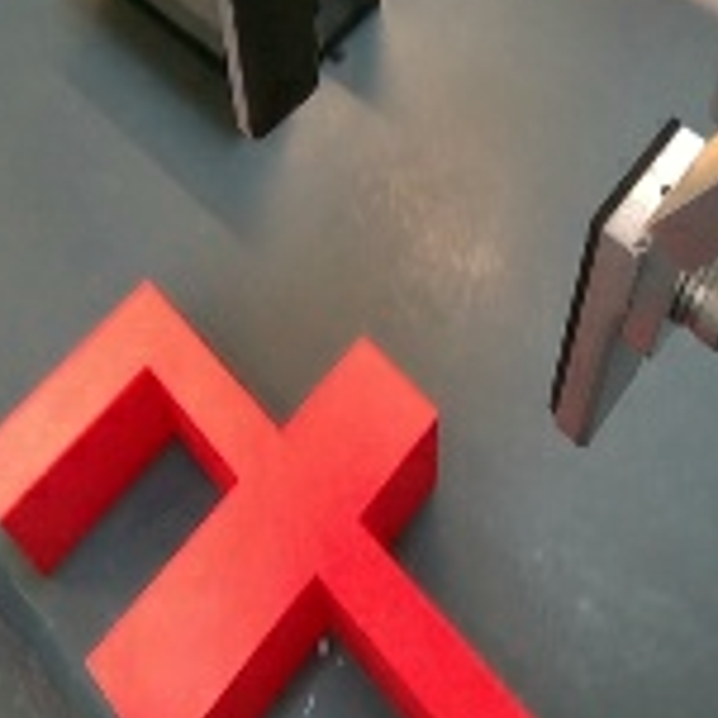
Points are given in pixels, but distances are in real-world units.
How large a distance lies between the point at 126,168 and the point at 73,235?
3.0cm

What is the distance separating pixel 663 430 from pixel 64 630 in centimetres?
19.2

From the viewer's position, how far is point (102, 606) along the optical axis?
225 millimetres

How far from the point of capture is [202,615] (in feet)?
0.622

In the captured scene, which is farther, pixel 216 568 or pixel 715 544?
pixel 715 544

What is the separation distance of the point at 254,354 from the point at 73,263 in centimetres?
8.1

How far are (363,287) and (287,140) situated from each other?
0.067 meters

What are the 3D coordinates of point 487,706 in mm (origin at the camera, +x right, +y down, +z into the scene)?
(31, 62, 174)

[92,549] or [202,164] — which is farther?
[202,164]

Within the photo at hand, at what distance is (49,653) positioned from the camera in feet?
0.722

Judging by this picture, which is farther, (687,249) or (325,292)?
(325,292)

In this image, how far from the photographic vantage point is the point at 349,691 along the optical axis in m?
0.208

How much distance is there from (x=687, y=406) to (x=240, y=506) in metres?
0.144

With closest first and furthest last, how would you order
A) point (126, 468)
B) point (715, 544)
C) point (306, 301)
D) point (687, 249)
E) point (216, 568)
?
point (687, 249) → point (216, 568) → point (715, 544) → point (126, 468) → point (306, 301)

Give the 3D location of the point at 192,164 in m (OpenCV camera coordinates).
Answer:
(-0.067, -0.059, 0.304)

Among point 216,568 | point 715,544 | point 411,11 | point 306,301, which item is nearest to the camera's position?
point 216,568

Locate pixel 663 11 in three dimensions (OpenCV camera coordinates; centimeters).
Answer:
(13.3, -11.4, 32.2)

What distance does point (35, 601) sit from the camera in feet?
0.746

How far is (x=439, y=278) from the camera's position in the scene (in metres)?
0.268

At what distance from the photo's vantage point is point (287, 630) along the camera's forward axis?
0.639ft

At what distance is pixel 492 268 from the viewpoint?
26.8cm

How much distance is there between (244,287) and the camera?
27.4 centimetres

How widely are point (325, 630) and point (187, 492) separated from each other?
0.058m
